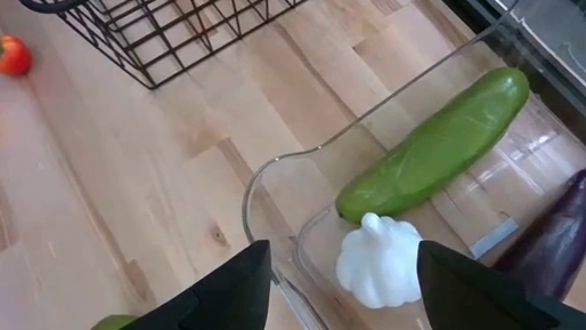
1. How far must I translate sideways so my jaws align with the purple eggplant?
12.6 cm to the right
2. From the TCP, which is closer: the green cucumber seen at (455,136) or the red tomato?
the green cucumber
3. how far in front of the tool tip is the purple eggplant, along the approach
10.2 cm
